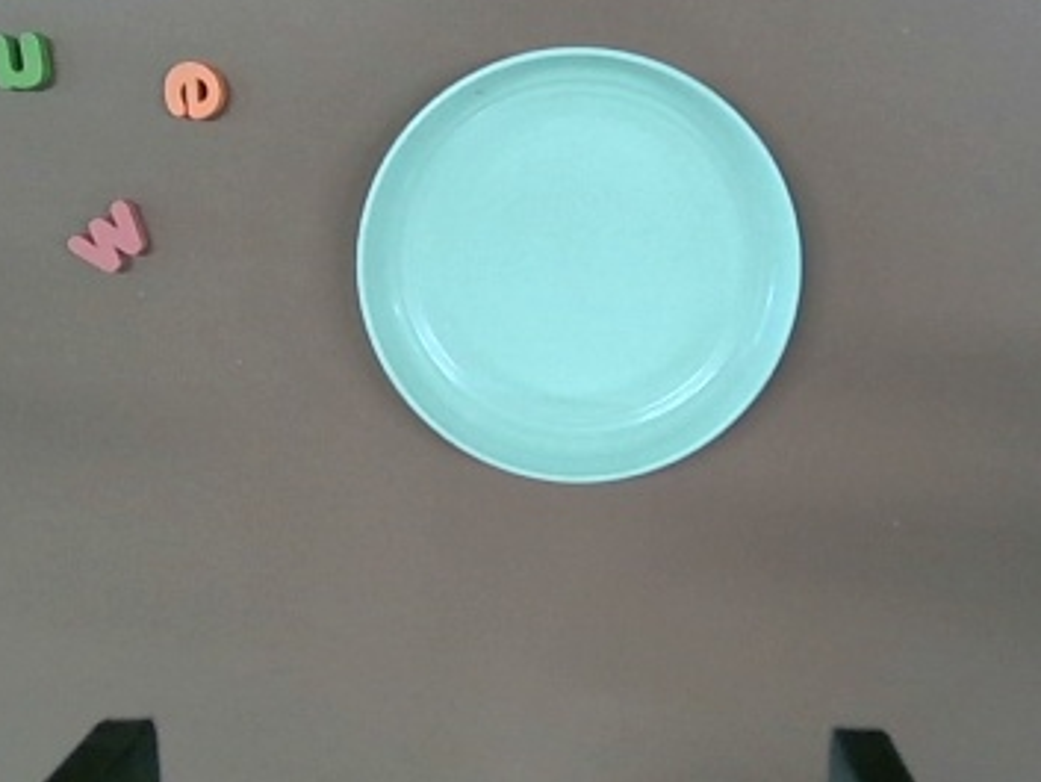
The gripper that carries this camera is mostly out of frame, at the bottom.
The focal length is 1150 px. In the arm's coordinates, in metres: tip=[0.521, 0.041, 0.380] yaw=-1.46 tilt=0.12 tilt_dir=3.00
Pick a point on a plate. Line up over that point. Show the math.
Plate: pixel (582, 237)
Spot straight below the gripper: (572, 276)
Offset right in the image ≈ 0.005 m
Offset up in the image ≈ 0.019 m
Image right, in the arm's axes = (cos(yaw), sin(yaw)) = (cos(-1.46), sin(-1.46)) = (0.111, -0.994)
Image up, in the arm's axes = (-sin(yaw), cos(yaw)) = (0.994, 0.111)
Move = offset right * image right + offset up * image up = 0.005 * (0.111, -0.994) + 0.019 * (0.994, 0.111) = (0.019, -0.003) m
Goal = tip + move = (0.521, 0.041) + (0.019, -0.003) = (0.540, 0.038) m
Length of the move = sqrt(0.019^2 + (-0.003)^2) = 0.019 m
Already lined up (within 0.02 m)? 0.019 < 0.02, so yes
